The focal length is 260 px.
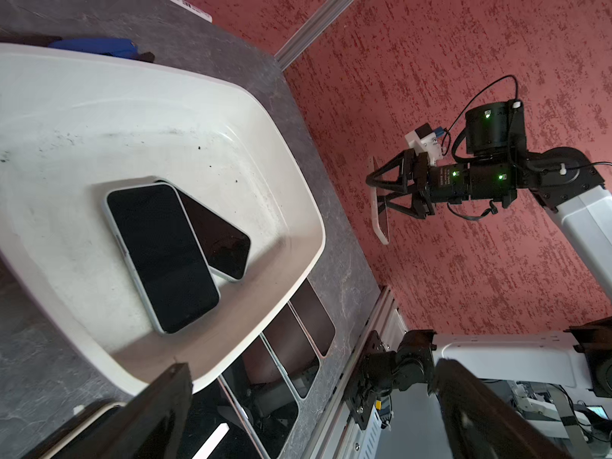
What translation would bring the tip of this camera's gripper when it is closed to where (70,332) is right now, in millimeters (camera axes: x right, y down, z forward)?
(-144, 8, 64)

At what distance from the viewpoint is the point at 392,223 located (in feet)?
2.464

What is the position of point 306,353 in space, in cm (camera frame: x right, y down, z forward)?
(0.2, 18.1, 40.5)

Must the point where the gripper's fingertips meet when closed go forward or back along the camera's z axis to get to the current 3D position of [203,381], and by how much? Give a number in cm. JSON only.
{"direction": "forward", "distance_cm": 11.1}

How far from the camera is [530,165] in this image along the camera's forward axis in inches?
12.97

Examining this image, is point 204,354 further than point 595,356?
No

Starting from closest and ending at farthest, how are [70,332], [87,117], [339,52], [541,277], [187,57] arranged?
[70,332]
[87,117]
[187,57]
[541,277]
[339,52]

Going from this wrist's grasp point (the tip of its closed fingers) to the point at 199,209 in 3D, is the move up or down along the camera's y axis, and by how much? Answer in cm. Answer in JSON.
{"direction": "up", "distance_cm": 7.5}

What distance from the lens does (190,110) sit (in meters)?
0.375

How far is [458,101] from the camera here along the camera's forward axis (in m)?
0.611

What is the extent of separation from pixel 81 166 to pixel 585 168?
1.876 feet

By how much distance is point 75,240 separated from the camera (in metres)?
0.241

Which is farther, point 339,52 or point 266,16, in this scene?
point 339,52

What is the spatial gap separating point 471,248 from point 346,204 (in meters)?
0.360

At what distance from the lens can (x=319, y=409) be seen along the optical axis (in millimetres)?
402

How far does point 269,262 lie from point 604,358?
1.500ft

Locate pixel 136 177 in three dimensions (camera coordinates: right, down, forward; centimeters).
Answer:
(-19.4, -5.6, 30.3)

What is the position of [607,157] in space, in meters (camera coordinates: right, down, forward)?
(0.629, -0.141, 0.512)

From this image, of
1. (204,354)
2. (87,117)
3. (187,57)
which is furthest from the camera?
(187,57)

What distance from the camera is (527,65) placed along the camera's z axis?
1.766 feet

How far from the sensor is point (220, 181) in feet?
1.330

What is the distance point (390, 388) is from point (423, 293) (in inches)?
14.08

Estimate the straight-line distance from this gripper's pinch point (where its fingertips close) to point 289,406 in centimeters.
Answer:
30.5

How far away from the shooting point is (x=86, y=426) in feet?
0.653

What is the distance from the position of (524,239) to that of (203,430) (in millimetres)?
743

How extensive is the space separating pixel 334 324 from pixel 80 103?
476 mm
